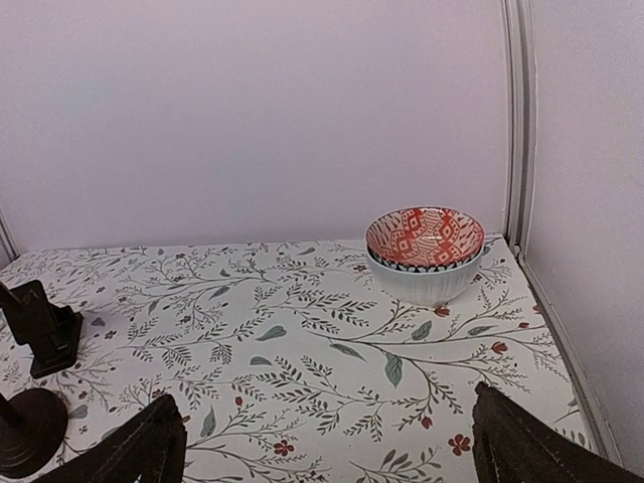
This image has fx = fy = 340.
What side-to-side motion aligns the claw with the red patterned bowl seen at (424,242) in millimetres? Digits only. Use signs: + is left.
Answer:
-113
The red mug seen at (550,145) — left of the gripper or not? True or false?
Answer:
Not in this picture.
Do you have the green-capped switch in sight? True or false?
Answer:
False.
